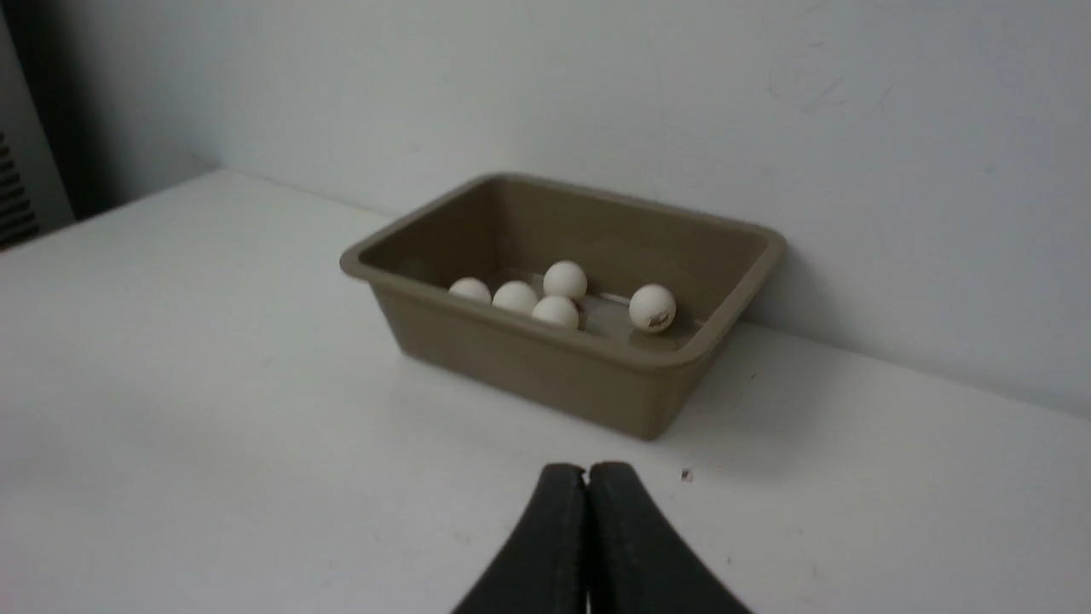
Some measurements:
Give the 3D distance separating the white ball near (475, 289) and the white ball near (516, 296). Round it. 4cm
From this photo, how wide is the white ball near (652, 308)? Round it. 4cm
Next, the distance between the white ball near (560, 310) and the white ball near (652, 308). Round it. 8cm
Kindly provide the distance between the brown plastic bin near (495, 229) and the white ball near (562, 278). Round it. 11cm
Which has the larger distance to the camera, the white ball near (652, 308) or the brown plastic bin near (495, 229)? The brown plastic bin
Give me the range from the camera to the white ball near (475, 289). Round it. 69cm
